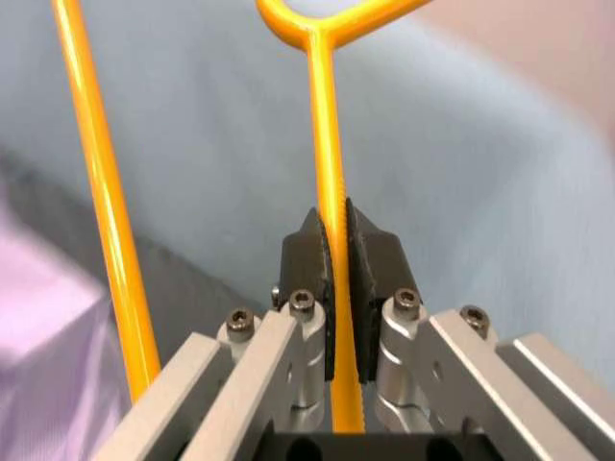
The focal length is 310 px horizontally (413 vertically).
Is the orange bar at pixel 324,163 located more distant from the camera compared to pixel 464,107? no
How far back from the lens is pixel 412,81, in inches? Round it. Depth: 15 in.
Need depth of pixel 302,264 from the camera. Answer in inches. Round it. Approximately 4 in.
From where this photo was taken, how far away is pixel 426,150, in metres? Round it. 0.38 m.
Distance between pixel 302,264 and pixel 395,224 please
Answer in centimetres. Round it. It comes to 34 cm.
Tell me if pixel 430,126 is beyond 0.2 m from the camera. yes
